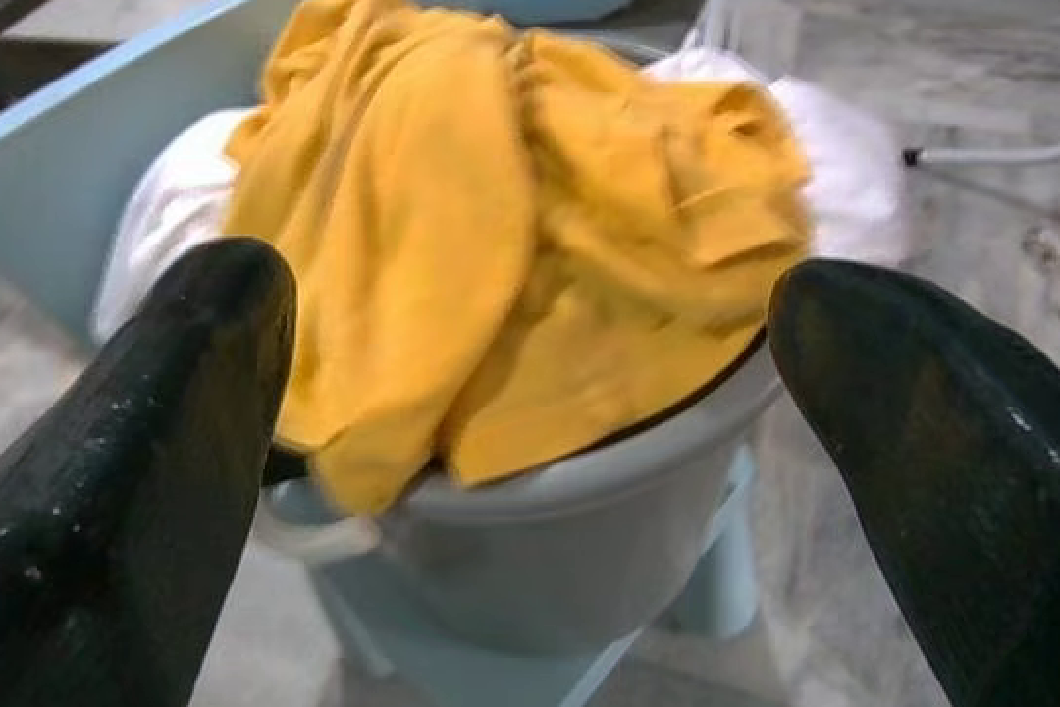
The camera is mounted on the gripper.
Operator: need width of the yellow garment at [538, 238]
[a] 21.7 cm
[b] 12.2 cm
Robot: a
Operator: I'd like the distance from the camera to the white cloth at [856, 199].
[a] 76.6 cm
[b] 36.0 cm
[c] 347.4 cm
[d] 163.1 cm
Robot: b
